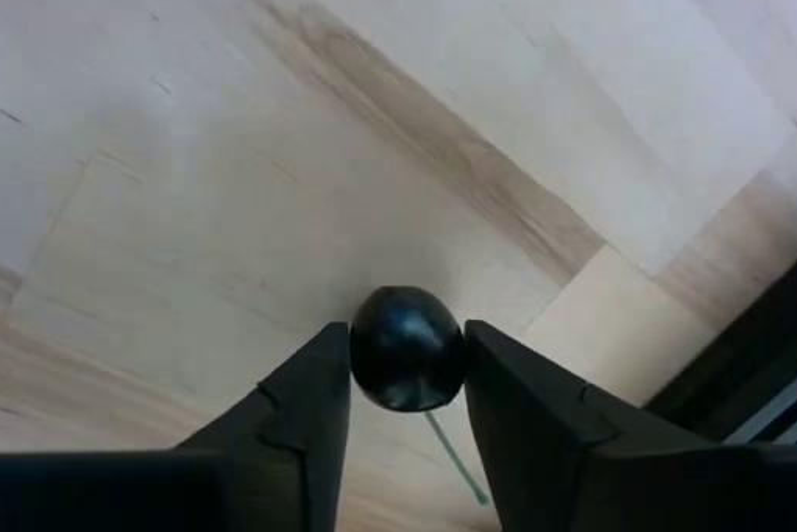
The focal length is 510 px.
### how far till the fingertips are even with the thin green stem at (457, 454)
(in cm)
1.6 centimetres.

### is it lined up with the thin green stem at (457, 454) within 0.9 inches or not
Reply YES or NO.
NO.

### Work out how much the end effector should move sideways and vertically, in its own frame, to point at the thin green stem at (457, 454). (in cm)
1.4 centimetres right; 4.2 centimetres down.

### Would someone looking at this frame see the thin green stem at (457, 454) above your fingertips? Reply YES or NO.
NO.

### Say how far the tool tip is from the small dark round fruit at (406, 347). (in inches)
0.4 inches.

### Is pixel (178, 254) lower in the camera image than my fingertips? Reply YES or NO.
NO.

